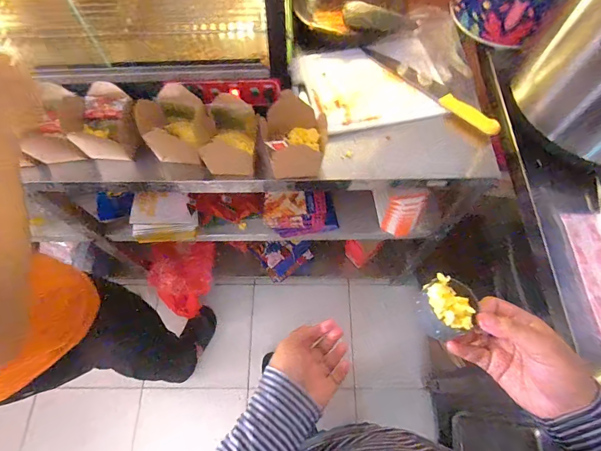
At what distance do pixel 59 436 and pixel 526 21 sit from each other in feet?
7.225

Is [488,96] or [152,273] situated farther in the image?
[152,273]

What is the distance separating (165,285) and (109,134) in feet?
2.461

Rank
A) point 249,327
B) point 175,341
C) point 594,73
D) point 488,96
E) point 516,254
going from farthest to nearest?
point 249,327 > point 175,341 > point 488,96 > point 516,254 > point 594,73

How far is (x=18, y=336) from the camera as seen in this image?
0.516 m

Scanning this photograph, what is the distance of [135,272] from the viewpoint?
1272mm

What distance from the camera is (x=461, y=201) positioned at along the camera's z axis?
910mm

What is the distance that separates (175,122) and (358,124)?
391mm

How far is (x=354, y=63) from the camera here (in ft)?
2.740

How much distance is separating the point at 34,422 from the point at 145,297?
0.784 m

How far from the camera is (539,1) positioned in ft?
2.496

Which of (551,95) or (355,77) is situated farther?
(355,77)

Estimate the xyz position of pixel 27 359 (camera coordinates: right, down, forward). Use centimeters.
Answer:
(-43.5, 21.4, 55.5)

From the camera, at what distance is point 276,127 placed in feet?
2.332

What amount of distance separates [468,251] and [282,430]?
0.787 m

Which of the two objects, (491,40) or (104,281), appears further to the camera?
(104,281)

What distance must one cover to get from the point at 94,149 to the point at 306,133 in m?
0.438

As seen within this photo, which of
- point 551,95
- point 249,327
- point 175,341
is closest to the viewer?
point 551,95

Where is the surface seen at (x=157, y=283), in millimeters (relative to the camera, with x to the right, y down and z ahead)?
(-542, 221, 1321)

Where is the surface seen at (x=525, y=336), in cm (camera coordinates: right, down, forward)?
(19.5, 9.6, 30.2)

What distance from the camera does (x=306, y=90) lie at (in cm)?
83.7

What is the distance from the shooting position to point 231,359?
1.441m

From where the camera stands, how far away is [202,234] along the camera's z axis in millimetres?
987
